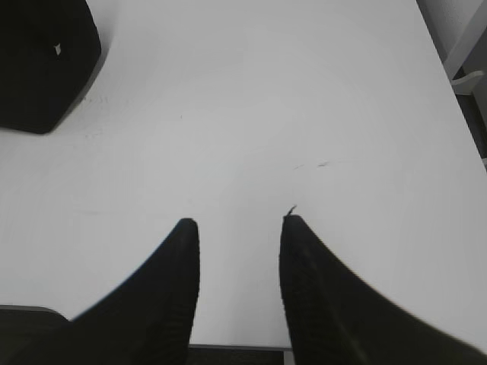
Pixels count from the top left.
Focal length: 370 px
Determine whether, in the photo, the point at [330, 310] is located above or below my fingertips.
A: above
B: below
B
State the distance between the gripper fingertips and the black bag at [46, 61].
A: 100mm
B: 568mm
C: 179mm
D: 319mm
D
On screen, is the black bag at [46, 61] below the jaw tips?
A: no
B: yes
A
